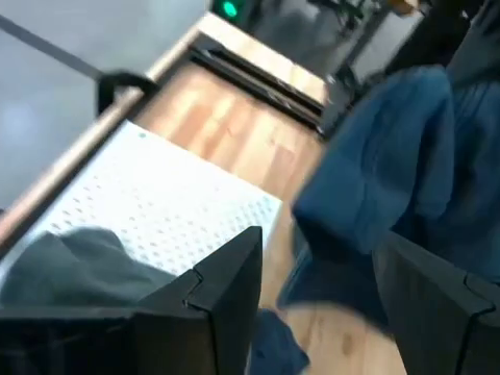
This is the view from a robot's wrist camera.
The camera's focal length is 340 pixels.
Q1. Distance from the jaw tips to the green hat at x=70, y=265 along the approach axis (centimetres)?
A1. 14.2 cm from the fingertips.

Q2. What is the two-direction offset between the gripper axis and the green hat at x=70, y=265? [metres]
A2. Go 0.192 m left and 0.097 m down.

